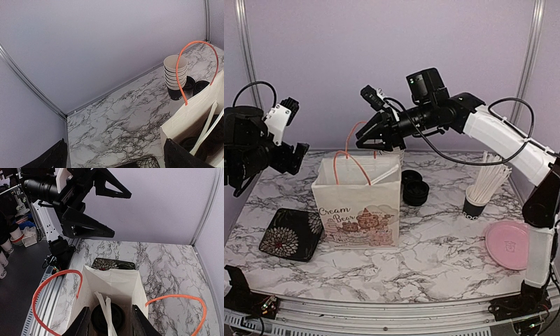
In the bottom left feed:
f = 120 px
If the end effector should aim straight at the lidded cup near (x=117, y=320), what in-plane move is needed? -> 20 millimeters right, 185 millimeters down
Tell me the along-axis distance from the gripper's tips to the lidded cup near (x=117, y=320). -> approximately 104 millimeters
